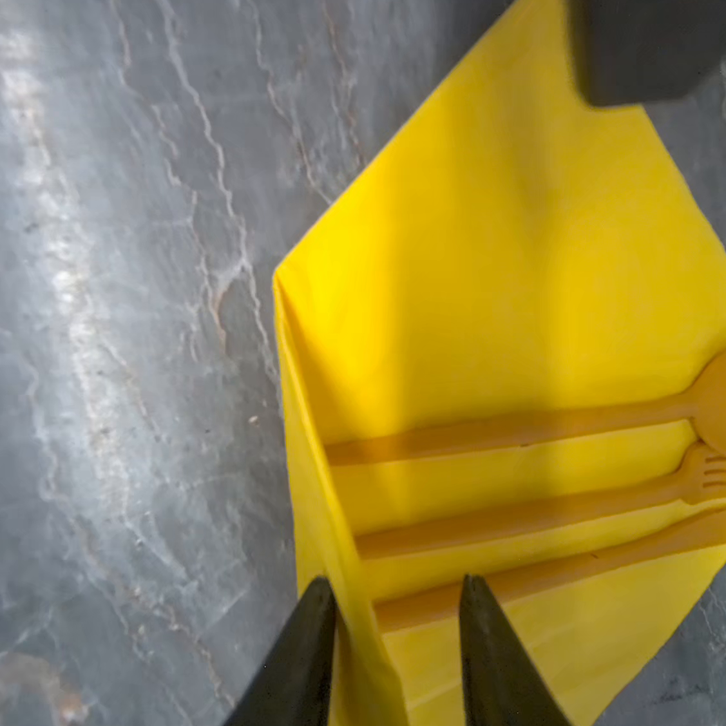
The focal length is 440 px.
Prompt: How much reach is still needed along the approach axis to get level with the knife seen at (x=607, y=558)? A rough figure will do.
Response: 5 cm

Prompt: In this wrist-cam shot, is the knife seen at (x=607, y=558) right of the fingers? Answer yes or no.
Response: yes

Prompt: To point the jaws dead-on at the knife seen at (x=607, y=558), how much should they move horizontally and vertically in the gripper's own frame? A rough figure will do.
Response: right 8 cm, then down 4 cm

